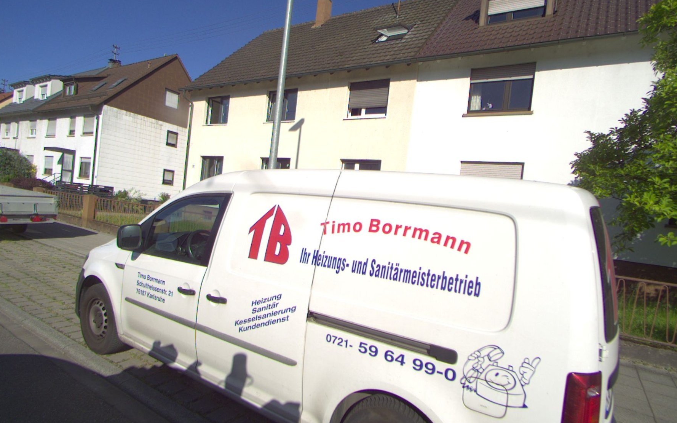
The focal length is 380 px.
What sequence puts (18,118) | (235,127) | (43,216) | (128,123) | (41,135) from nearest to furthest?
(43,216)
(235,127)
(128,123)
(41,135)
(18,118)

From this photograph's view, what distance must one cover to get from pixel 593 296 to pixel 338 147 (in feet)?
41.3

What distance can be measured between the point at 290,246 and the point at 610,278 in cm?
160

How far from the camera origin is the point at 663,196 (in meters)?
5.12

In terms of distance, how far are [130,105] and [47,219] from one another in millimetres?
18844

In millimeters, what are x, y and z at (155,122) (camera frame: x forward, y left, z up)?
(26278, 12645, 5896)

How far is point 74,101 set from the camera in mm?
26197

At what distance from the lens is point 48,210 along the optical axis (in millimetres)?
8558

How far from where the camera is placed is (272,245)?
2364 millimetres

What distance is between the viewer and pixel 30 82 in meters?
30.9

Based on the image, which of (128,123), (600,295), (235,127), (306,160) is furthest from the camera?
(128,123)

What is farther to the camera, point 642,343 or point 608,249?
point 642,343

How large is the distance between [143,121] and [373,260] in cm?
2778

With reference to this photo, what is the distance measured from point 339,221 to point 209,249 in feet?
3.19

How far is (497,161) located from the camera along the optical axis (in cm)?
1090

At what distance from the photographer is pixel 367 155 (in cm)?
1308

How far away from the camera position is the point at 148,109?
84.7 feet

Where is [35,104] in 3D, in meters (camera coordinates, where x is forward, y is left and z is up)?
(29.73, 23.58, 7.97)

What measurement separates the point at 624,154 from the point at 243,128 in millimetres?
13788

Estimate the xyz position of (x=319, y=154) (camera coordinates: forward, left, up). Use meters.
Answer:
(14.26, 0.73, 2.08)

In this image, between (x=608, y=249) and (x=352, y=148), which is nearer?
(x=608, y=249)

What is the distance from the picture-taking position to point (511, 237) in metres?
1.71
